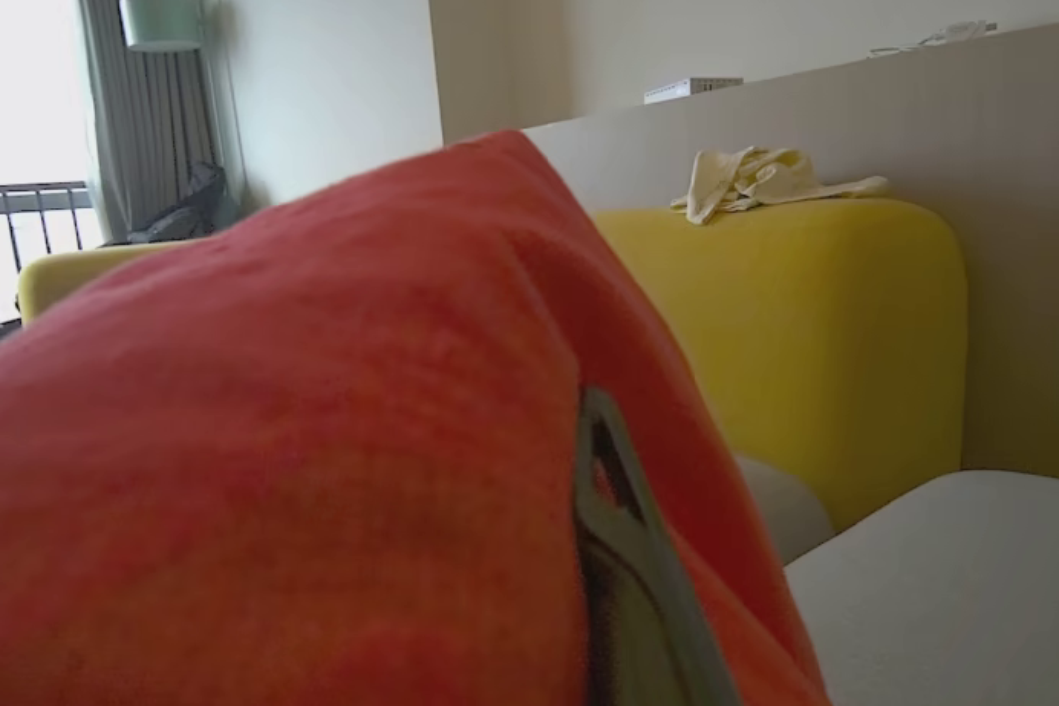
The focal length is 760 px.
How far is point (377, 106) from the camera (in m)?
2.167
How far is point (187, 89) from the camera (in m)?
3.145
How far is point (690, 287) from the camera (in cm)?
101.1
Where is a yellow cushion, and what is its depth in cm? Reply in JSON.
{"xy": [810, 293], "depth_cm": 87.7}
